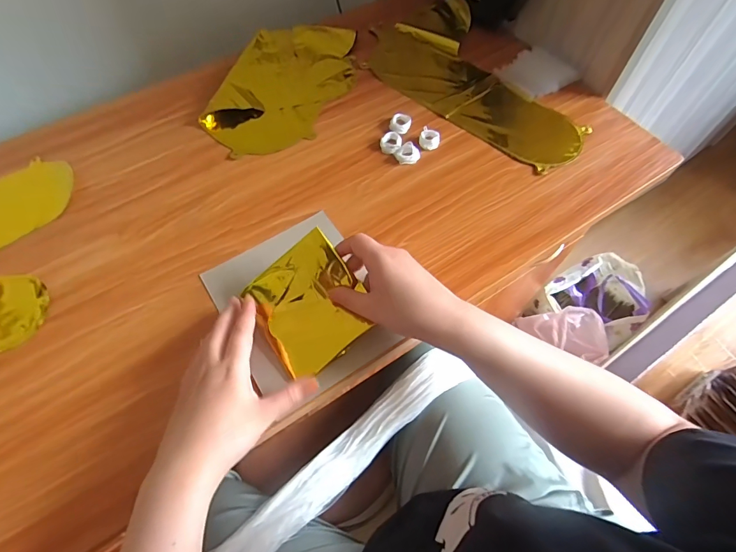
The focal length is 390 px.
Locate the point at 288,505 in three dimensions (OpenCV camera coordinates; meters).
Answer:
(-0.107, 0.309, 0.528)

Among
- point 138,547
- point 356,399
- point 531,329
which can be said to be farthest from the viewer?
point 531,329

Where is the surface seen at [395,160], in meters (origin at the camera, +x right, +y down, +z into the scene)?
(0.036, -0.156, 0.529)

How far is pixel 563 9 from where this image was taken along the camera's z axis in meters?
0.566

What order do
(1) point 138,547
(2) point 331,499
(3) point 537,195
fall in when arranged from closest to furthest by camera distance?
(1) point 138,547, (3) point 537,195, (2) point 331,499

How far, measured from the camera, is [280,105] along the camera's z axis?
58.4 centimetres

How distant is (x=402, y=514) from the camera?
535 mm

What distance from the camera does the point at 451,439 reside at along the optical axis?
0.543 metres

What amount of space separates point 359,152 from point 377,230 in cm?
12.7

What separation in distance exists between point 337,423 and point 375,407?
0.145m

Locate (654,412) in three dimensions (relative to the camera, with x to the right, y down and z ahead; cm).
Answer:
(25.4, 12.2, 34.9)

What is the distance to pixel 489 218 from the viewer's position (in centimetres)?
47.5

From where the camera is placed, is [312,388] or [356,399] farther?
[356,399]

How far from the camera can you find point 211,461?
0.315 meters

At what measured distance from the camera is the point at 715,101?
926mm

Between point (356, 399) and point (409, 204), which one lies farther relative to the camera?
point (356, 399)

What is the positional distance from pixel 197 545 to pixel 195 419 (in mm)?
96

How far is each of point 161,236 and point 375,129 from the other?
314mm

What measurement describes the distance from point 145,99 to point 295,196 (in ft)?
1.078

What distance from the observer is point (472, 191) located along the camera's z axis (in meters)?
0.497

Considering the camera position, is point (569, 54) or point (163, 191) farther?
point (569, 54)

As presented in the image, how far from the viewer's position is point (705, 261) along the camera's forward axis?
1.167 metres

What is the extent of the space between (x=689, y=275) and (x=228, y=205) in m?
1.381
